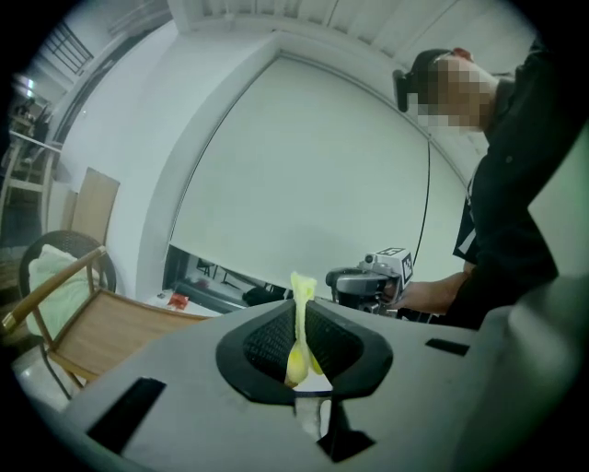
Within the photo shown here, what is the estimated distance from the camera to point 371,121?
2.835ft

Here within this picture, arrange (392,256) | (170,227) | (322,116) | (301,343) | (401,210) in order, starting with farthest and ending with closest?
(401,210)
(322,116)
(170,227)
(392,256)
(301,343)

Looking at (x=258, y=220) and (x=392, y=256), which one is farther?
(x=258, y=220)

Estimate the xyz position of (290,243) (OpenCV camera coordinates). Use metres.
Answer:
(-0.038, 0.056, 0.788)

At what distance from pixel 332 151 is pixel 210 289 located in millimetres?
1354

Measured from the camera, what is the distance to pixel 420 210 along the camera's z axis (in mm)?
957

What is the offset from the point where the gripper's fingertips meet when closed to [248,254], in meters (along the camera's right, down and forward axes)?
(-0.283, 0.064, 0.641)

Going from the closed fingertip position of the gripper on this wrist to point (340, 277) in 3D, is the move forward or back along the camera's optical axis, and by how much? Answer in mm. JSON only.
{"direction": "forward", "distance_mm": 96}

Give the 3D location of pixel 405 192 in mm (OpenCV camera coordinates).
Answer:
(866, -334, 922)

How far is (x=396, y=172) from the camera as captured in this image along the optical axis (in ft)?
2.968

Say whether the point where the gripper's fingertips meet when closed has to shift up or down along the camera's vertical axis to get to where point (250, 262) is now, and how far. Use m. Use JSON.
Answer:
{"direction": "down", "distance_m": 0.107}

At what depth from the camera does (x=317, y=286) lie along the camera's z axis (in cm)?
82.3

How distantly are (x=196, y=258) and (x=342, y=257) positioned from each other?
4.138 ft

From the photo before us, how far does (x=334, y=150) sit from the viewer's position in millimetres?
816

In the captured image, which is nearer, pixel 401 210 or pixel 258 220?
pixel 258 220

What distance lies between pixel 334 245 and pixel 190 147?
1.014 m

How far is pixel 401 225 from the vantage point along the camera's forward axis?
0.920 metres

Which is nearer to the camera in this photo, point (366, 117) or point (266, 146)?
point (266, 146)

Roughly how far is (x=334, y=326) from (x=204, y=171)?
0.945 metres

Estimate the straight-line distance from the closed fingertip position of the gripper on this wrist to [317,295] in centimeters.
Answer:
80.0

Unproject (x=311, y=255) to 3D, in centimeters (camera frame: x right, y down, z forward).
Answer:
(8.6, 12.9, 81.0)

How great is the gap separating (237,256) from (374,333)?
78.7cm

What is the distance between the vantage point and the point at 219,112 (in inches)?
25.59

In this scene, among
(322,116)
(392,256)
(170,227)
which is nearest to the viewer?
(392,256)

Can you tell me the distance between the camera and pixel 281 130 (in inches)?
29.84

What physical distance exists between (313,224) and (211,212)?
1.947 ft

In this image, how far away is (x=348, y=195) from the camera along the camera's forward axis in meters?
0.838
